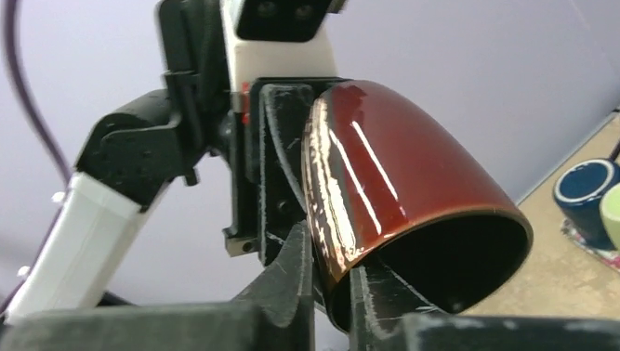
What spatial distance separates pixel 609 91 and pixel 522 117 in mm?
166

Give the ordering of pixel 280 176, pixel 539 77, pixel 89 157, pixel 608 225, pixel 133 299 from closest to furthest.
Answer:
pixel 280 176, pixel 89 157, pixel 608 225, pixel 539 77, pixel 133 299

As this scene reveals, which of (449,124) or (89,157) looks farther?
(449,124)

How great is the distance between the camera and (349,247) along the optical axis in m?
0.105

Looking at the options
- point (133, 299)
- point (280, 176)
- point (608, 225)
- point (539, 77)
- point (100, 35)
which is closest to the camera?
point (280, 176)

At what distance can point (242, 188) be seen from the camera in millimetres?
213

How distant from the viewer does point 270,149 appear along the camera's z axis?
0.640 ft

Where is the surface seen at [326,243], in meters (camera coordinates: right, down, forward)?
(0.005, 0.019, 0.112)

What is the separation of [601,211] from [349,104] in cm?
39.6

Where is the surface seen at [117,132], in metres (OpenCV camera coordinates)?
(-0.122, -0.027, 0.266)

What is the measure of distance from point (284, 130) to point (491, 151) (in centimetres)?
60.9

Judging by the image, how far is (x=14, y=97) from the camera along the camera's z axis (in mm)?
612

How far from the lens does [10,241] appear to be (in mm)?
675

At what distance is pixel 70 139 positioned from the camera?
0.630 m

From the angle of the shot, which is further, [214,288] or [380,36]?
[214,288]

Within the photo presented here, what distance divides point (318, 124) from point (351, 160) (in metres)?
0.025

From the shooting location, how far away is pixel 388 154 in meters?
0.120

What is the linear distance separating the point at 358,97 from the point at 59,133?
62.4 cm

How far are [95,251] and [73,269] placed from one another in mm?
29

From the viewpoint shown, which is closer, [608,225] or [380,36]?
[608,225]

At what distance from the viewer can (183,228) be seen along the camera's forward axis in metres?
0.692

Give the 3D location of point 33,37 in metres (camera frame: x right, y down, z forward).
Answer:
(-0.384, -0.192, 0.592)

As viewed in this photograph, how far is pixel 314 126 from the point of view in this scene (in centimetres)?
14.3
